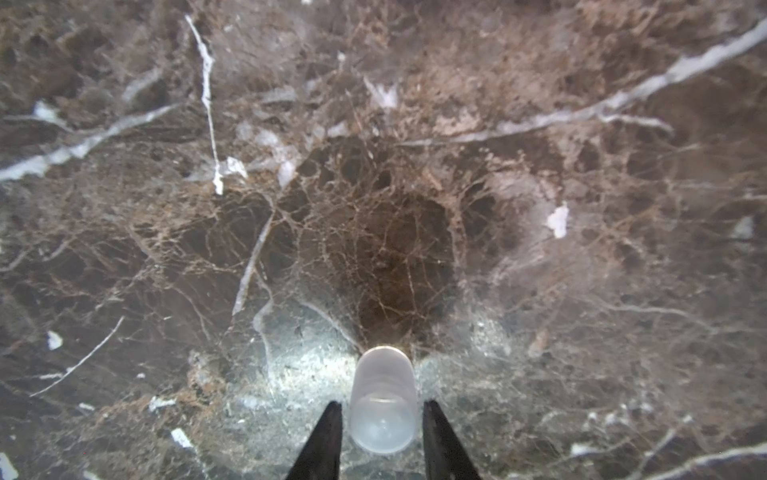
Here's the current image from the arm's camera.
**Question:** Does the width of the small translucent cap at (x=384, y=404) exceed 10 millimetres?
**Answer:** Yep.

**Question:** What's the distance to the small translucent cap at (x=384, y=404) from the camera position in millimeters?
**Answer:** About 91 millimetres.

